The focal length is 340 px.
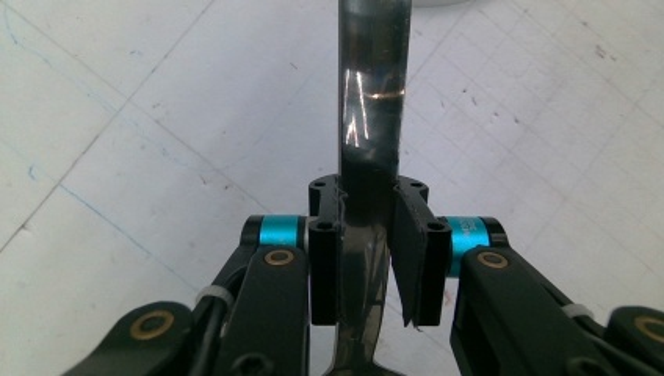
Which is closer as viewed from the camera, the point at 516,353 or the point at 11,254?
the point at 516,353

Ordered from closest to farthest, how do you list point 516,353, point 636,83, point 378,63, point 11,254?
1. point 516,353
2. point 378,63
3. point 11,254
4. point 636,83

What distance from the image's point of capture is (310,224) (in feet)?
0.26

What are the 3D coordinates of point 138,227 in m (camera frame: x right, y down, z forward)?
(-0.117, 0.024, 0.205)

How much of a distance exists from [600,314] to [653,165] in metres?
0.10

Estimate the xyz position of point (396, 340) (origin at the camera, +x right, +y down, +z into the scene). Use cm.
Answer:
(4.1, 9.6, 21.2)

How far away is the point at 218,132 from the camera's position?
20.8cm

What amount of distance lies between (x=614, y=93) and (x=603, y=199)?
0.232ft

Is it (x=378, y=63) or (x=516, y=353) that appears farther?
(x=378, y=63)

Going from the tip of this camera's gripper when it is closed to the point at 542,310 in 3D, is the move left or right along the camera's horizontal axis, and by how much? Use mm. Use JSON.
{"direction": "right", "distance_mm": 26}

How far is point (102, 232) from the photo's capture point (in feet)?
0.67

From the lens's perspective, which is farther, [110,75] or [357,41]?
[110,75]

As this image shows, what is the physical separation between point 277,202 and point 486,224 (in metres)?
0.15

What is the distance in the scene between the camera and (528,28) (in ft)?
0.72

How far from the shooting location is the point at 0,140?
0.661 feet

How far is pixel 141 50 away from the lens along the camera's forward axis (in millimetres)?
207

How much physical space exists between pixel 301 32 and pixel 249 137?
0.241ft

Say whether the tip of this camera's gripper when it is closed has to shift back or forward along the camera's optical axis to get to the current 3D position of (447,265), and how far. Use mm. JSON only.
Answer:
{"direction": "back", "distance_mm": 36}

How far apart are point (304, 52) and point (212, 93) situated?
62 mm

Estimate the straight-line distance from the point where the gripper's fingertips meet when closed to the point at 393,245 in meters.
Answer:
0.02

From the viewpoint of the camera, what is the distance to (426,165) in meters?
0.21

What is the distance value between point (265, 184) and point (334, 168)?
0.04 metres

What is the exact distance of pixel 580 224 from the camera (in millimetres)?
219

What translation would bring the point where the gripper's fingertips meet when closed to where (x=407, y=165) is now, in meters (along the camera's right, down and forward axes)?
(0.038, -0.022, 0.101)

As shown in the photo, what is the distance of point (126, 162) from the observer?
20.5 centimetres

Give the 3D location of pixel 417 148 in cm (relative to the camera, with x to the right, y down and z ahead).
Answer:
(5.4, -2.5, 21.5)

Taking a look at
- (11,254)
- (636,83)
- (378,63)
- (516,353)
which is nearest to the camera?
(516,353)
